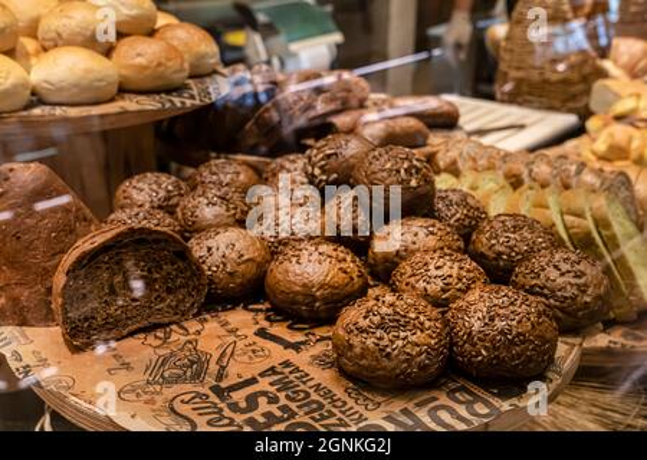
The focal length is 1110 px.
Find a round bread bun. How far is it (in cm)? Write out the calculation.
Position in the image: (391, 341)
Endpoints: (332, 334), (449, 347)
Span in the image = √((449 − 332)² + (347 − 334)²) = 118 px
Physical span ≈ 9.2 cm
Distance from the camera = focal length × physical span / span in the image = 1110 × 9.2 / 118 = 86.5 cm
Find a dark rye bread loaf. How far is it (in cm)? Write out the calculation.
Position in the image: (125, 283)
Endpoints: (52, 302), (197, 265)
Span in the image = √((197 − 52)² + (302 − 265)²) = 150 px
Physical span ≈ 12.6 cm
Distance from the camera = focal length × physical span / span in the image = 1110 × 12.6 / 150 = 93.2 cm
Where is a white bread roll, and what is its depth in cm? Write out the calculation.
Position in the image: (74, 76)
Endpoints: (32, 74), (118, 79)
Span in the image = √((118 − 32)² + (79 − 74)²) = 86 px
Physical span ≈ 8.7 cm
Distance from the camera = focal length × physical span / span in the image = 1110 × 8.7 / 86 = 112.3 cm
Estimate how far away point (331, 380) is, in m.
0.89
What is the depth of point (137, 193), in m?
1.07
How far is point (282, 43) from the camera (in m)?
1.39
